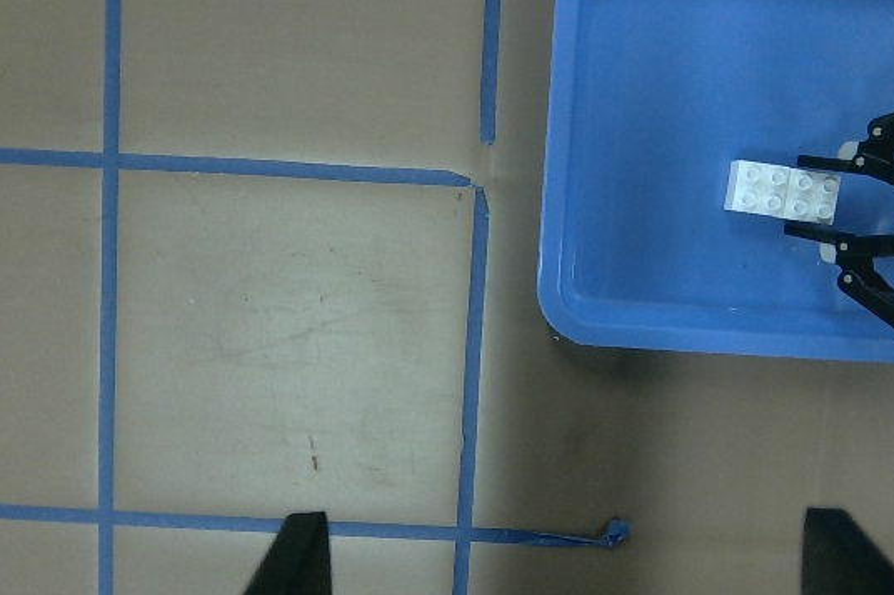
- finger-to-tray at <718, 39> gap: 40.2 cm
